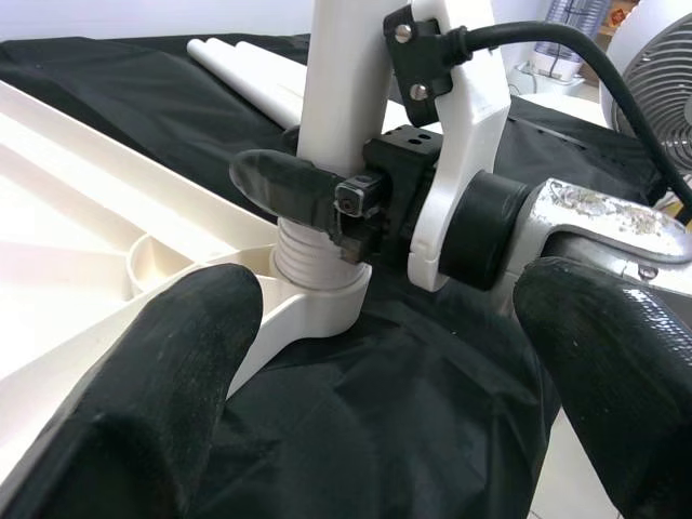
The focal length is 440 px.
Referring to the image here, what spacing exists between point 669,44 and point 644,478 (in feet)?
1.43

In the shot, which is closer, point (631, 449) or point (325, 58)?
point (631, 449)

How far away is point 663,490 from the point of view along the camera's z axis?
0.201 feet

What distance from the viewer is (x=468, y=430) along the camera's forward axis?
19.2cm

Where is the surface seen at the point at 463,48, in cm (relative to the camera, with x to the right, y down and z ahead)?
(3.3, -6.3, 13.0)

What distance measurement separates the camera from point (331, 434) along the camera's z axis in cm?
18.3

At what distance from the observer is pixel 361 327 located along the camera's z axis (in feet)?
0.78

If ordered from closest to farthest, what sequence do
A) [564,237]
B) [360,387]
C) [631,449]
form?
[631,449] → [564,237] → [360,387]

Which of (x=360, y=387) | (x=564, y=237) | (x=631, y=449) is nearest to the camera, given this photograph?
(x=631, y=449)

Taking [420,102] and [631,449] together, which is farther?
[420,102]

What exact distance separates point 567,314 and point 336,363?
14.8cm

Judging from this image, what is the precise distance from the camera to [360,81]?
0.537 ft

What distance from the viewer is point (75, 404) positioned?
56mm

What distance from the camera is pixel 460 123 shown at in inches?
5.72

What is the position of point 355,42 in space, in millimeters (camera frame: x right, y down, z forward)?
(1, -78, 156)

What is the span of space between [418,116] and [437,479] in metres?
0.14

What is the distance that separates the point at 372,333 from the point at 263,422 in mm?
76

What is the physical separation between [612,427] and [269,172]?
0.15 meters

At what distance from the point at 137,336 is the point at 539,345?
0.08 metres

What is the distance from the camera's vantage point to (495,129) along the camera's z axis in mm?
162

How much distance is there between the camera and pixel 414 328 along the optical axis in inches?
9.54

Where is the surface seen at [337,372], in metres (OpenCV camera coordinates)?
(-0.007, 0.053, 0.210)

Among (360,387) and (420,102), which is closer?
(420,102)
